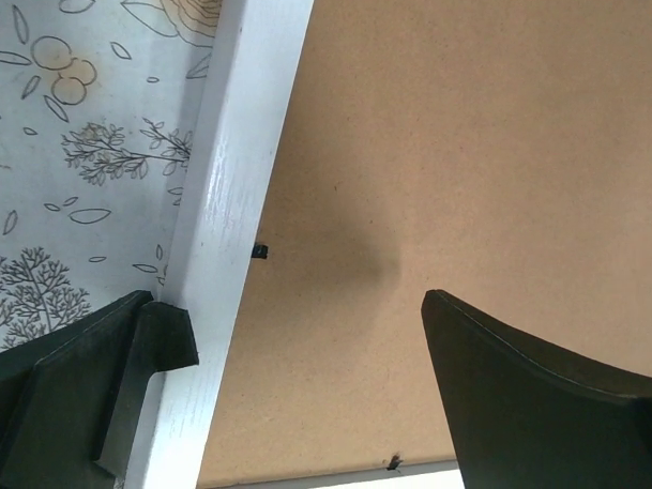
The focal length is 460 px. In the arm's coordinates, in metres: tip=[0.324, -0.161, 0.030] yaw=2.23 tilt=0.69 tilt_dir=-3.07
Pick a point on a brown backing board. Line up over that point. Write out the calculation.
Brown backing board: at (511, 168)
Spot straight below the gripper: (271, 276)
Gap right in the picture ≈ 0.104 m
Gap up in the picture ≈ 0.032 m
Picture right, in the arm's axes = (cos(yaw), sin(yaw)) = (cos(2.23), sin(2.23)) = (-0.612, 0.790)
Picture up, in the arm's axes = (-sin(yaw), cos(yaw)) = (-0.790, -0.612)
Move = gap right × picture right + gap up × picture up = 0.104 × (-0.612, 0.790) + 0.032 × (-0.790, -0.612) = (-0.089, 0.063) m
Target = tip + move = (0.324, -0.161) + (-0.089, 0.063) = (0.235, -0.098) m
Length of the move = √((-0.089)² + 0.063²) = 0.109 m
Lined up before the move (within 0.02 m)? 0.109 ≥ 0.02, so no
